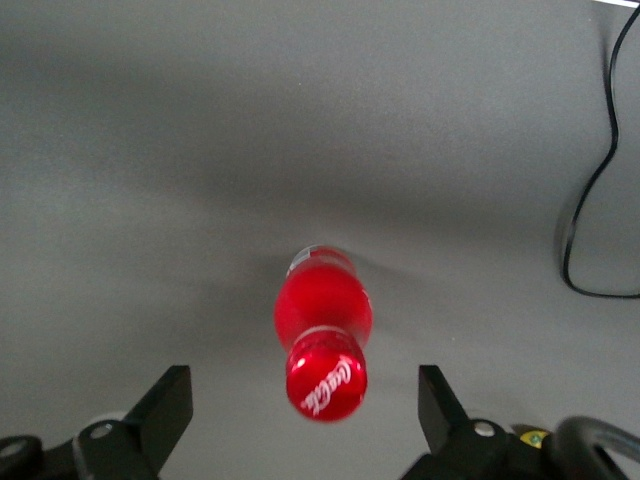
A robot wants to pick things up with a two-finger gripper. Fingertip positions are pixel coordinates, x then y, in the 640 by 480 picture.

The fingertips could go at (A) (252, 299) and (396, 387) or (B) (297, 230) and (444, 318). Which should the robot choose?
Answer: A

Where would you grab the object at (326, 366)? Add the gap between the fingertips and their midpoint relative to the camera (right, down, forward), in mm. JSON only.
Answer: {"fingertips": [[259, 357], [385, 340]], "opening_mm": 49, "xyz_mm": [-1, 42, 150]}

